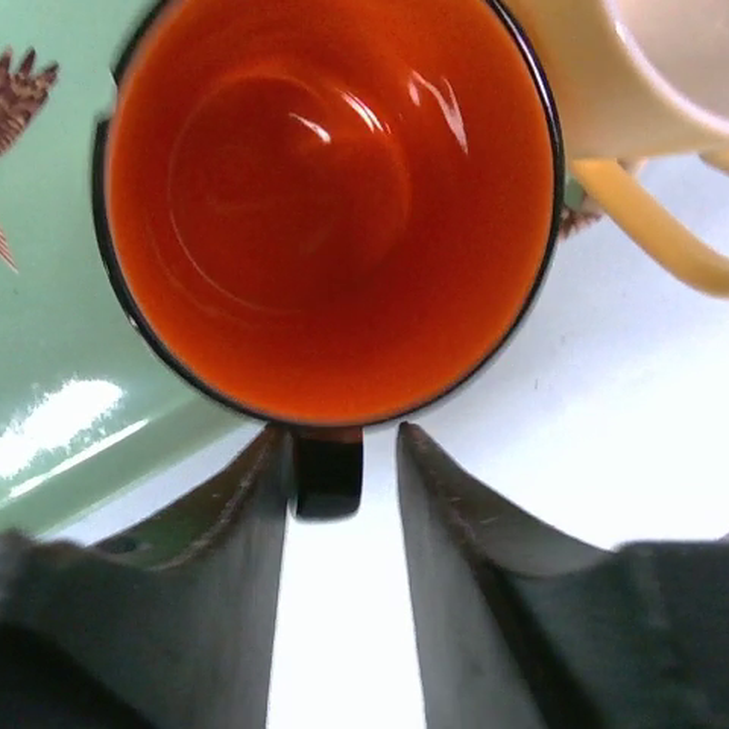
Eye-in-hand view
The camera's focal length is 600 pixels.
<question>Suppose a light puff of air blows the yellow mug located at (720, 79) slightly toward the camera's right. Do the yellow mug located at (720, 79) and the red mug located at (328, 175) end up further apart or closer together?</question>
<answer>further apart</answer>
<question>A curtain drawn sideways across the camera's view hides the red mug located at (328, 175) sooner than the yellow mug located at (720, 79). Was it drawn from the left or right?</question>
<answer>left</answer>
